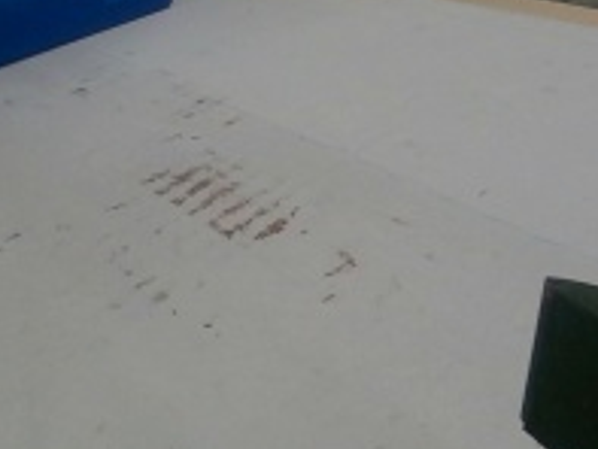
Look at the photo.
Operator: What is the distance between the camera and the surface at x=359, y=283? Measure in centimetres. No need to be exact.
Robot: ~23 cm
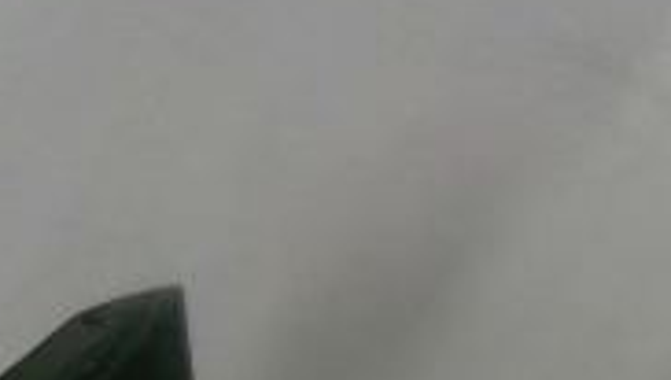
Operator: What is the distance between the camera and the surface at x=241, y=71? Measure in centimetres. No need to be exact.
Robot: ~20 cm
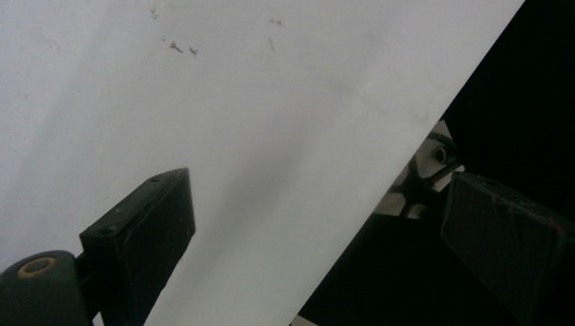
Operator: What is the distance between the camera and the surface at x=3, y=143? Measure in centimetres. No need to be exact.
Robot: ~18 cm
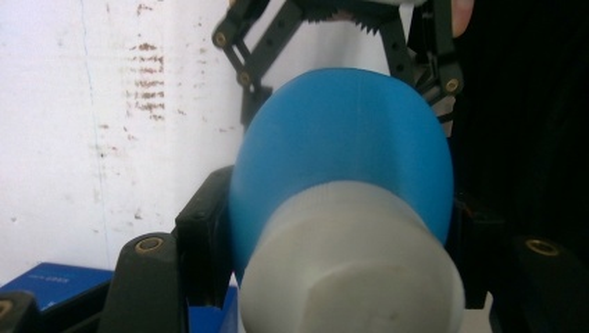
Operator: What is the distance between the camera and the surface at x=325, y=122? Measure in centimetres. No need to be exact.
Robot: ~8 cm
